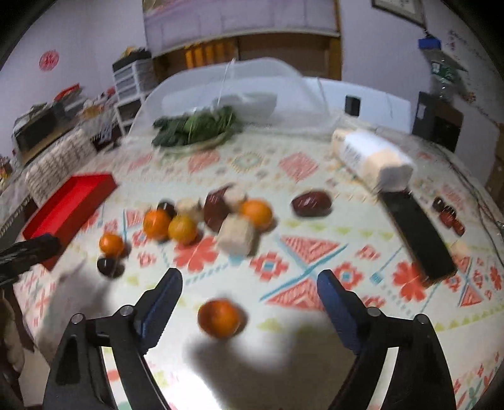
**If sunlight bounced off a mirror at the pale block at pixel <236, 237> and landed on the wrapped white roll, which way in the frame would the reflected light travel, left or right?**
right

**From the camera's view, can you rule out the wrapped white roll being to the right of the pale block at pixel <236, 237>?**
no

